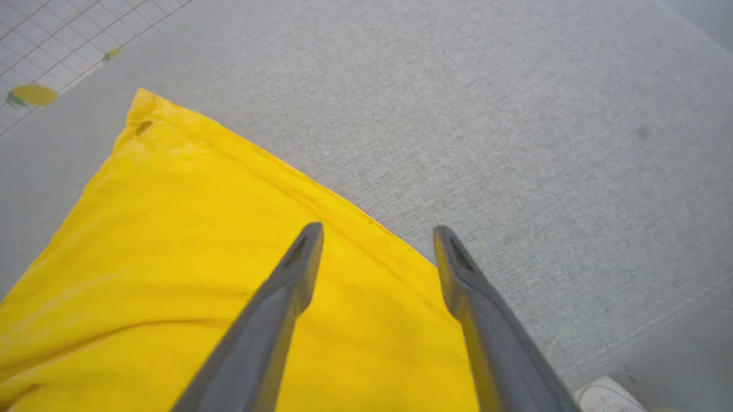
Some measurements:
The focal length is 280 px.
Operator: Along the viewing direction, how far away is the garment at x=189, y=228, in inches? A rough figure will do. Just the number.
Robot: 8
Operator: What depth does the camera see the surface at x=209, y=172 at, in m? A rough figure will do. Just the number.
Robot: 0.20
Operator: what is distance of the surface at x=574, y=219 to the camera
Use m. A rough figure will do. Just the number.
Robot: 0.15
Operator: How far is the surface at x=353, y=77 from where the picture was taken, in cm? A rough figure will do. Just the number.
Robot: 22
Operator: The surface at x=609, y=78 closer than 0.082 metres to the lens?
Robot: nope
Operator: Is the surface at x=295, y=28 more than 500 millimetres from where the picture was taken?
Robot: nope
